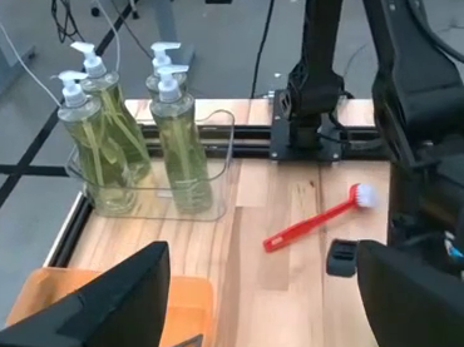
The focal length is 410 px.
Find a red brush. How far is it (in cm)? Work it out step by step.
Position in the image: (321, 218)
Endpoints: (263, 241), (373, 190)
Span in the image = √((373 − 263)² + (241 − 190)²) = 121 px
Actual span ≈ 19.3 cm
Distance = focal length × actual span ÷ span in the image = 410 × 19.3 ÷ 121 = 65.4 cm
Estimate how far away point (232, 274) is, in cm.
59.3
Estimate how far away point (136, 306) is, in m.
0.079
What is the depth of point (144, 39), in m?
2.896
